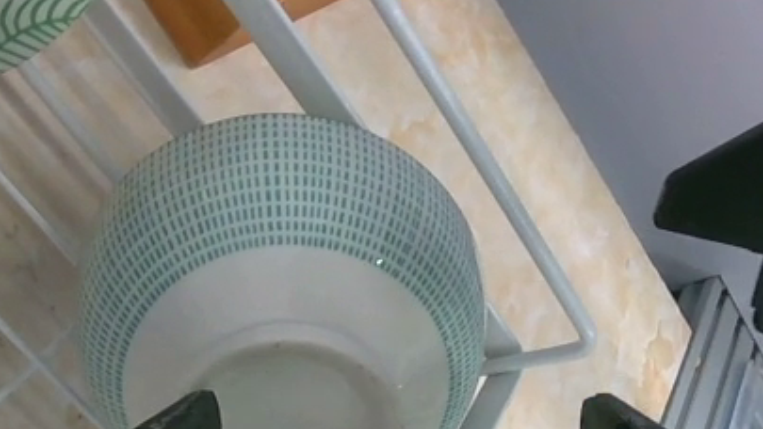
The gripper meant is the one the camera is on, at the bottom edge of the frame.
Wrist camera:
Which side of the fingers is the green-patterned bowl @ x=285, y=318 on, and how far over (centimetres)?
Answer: 2.4 cm left to line up with the green-patterned bowl @ x=285, y=318.
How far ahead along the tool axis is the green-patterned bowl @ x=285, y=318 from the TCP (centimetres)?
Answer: Around 1.6 cm forward.
